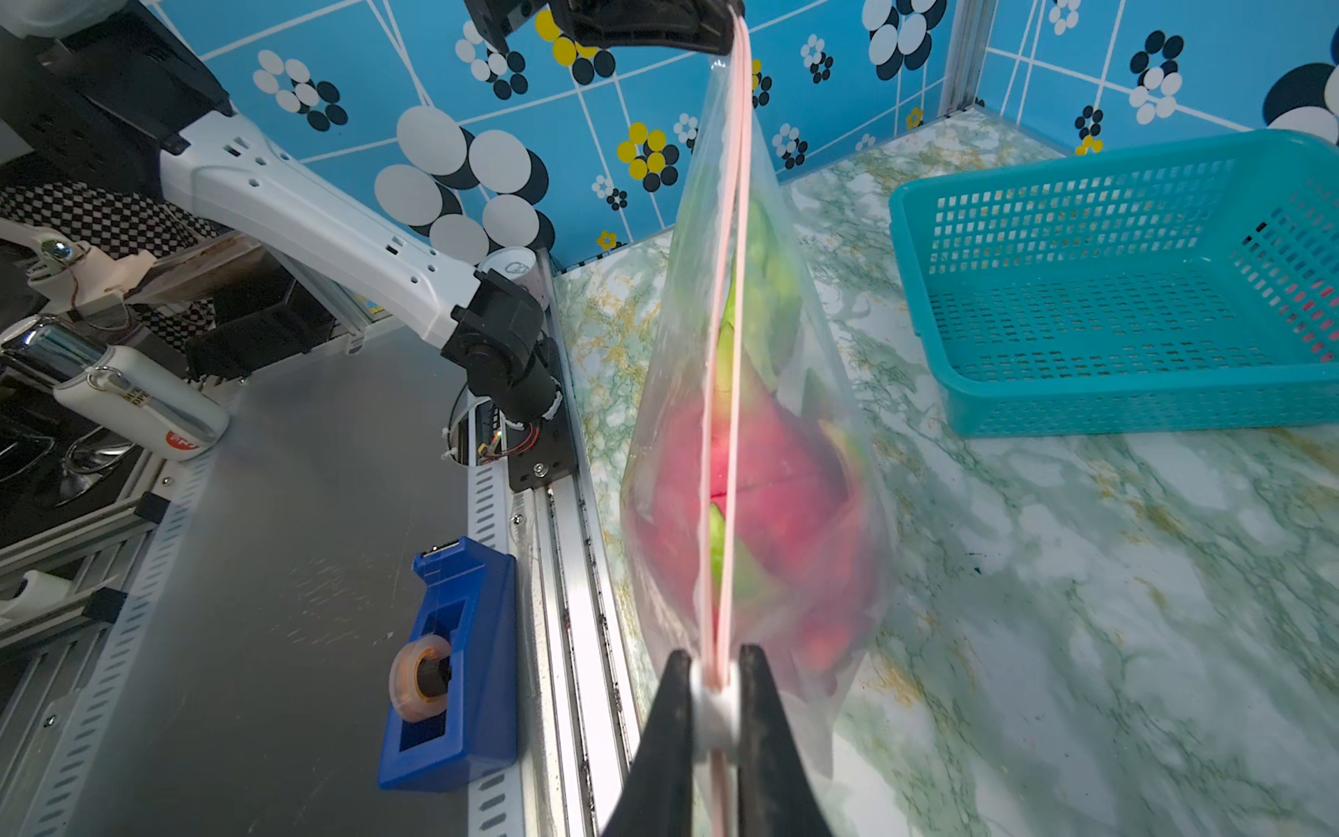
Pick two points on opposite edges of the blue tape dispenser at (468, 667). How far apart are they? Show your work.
True span ≈ 8.8 cm
Edges: (393, 660), (517, 672)
Span in pixels = sqrt((517 - 393)^2 + (672 - 660)^2) = 125 px
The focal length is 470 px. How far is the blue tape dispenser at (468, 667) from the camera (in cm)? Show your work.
Distance = focal length * true span / span in pixels = 470 * 8.8 / 125 = 33.1 cm
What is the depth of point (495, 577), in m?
0.384
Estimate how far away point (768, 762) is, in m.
0.065
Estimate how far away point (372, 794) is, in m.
0.339
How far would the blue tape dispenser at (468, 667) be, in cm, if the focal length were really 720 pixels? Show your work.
Distance = focal length * true span / span in pixels = 720 * 8.8 / 125 = 50.7 cm
